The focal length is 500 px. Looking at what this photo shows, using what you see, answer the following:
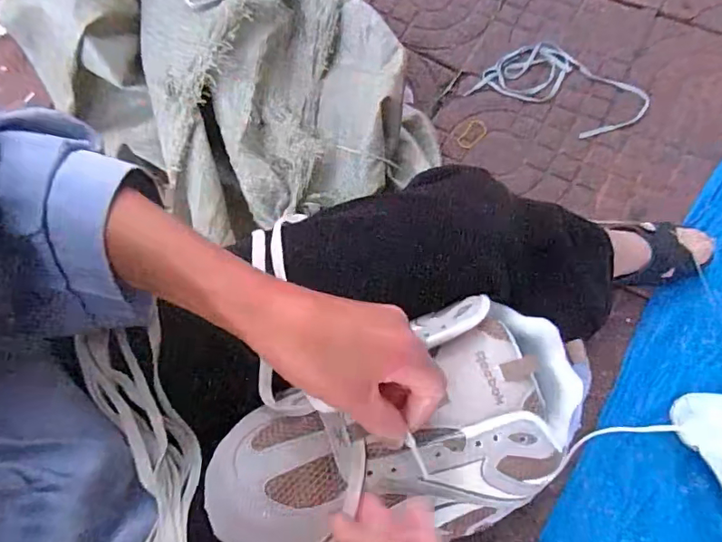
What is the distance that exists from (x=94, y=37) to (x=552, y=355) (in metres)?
0.695

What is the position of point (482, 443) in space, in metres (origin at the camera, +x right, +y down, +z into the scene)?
(0.073, 0.104, 0.292)

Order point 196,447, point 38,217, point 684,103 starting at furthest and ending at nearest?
point 684,103
point 196,447
point 38,217

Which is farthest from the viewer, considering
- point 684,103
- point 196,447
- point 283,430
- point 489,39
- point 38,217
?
point 489,39

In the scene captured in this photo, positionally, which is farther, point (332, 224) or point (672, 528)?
point (672, 528)

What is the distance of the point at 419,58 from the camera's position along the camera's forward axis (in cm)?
88.1

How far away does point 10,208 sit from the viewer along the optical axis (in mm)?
258

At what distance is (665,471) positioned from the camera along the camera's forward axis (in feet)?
1.866

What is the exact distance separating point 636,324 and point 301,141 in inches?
20.14

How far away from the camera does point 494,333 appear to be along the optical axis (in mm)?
323

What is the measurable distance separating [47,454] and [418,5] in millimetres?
909

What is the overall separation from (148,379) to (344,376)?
0.162 metres

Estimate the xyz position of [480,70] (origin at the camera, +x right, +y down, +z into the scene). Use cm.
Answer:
(20.2, -33.4, 86.0)

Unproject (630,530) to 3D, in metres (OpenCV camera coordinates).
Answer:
(0.315, 0.305, 0.558)

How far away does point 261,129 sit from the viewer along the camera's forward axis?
2.231ft

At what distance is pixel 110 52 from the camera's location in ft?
2.353

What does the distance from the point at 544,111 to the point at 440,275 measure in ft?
1.867

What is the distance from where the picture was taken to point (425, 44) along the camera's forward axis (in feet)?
2.973

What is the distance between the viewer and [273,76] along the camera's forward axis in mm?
765

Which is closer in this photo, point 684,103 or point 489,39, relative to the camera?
point 684,103

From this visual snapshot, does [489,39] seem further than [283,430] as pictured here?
Yes

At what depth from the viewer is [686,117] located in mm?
785

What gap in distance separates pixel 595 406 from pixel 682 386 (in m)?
0.115
